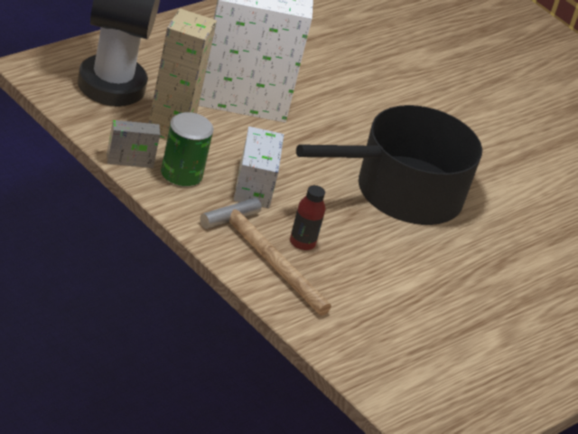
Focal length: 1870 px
line length the bottle @ [309, 219] to point [307, 89]: 0.49 m
viewer distance to the box @ [133, 144]: 3.18 m
the pot @ [416, 148] z-depth: 3.38 m
measured depth of the hammer @ [265, 248]: 3.07 m
measured depth of point [445, 47]: 3.73 m
